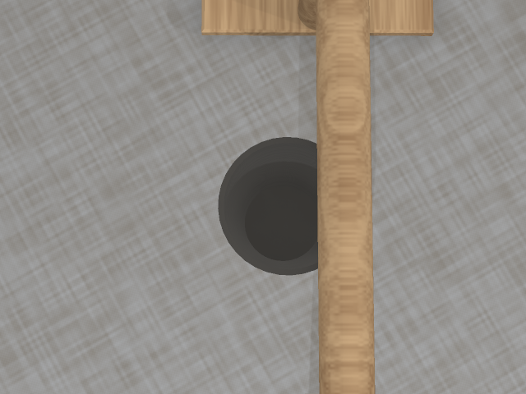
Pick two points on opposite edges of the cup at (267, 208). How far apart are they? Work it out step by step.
Actual size: about 6.8 cm
Endpoints: (267, 140), (268, 272)
Size in pixels = sqrt((268 - 267)^2 + (272 - 140)^2) = 132 px
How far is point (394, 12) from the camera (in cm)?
79.0
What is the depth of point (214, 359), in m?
0.768
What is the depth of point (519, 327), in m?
0.774
